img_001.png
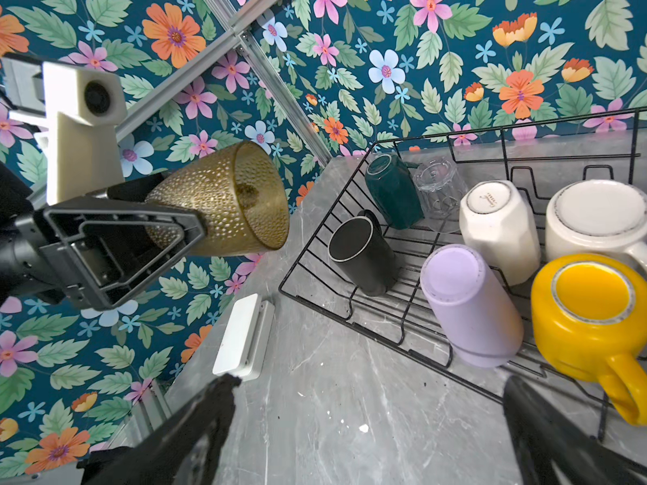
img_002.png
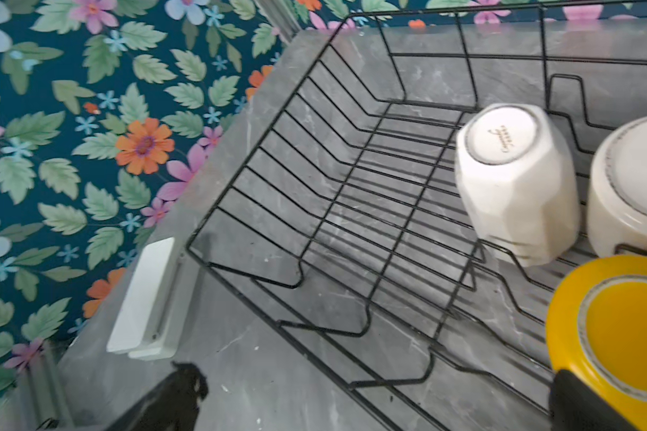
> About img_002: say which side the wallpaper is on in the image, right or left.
Left.
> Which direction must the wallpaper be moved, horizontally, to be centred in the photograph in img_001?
Right.
